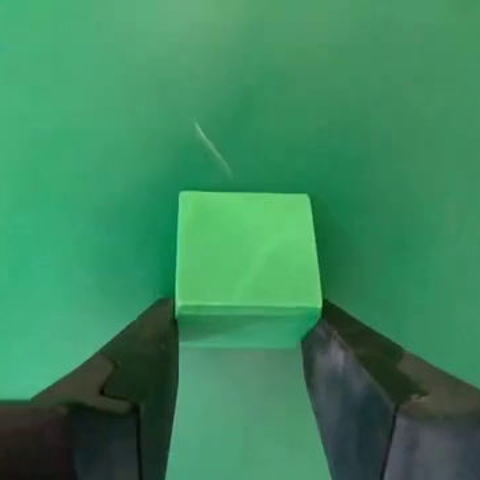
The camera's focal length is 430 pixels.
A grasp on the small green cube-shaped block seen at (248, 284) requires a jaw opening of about 3.0 cm.
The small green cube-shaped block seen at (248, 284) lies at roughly 8.9 cm from the camera.
